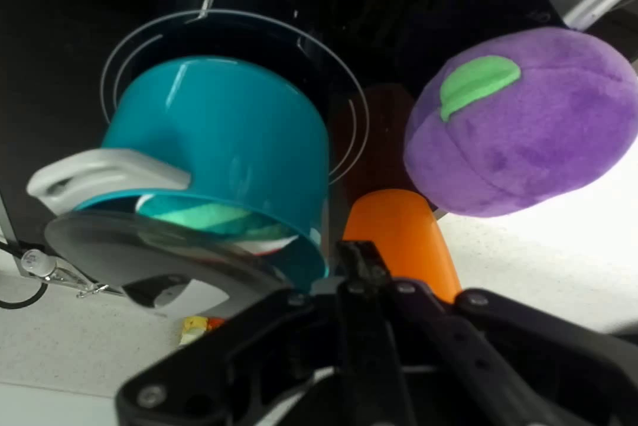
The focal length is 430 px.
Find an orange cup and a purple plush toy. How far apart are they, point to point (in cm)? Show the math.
Orange cup: at (396, 242), depth ≈ 23.5 cm
Purple plush toy: at (526, 125), depth ≈ 13.8 cm
Offset across the image ≈ 4.6 cm
Depth offset = 23.5 - 13.8 = 9.7 cm
Straight-line distance = sqrt(offset across the image^2 + depth offset^2) = sqrt(4.6^2 + 9.7^2) = 10.7 cm
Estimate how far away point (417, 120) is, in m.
0.17
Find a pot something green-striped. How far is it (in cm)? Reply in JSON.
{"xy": [216, 219], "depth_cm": 15.3}
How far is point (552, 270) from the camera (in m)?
0.35
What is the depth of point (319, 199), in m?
0.18
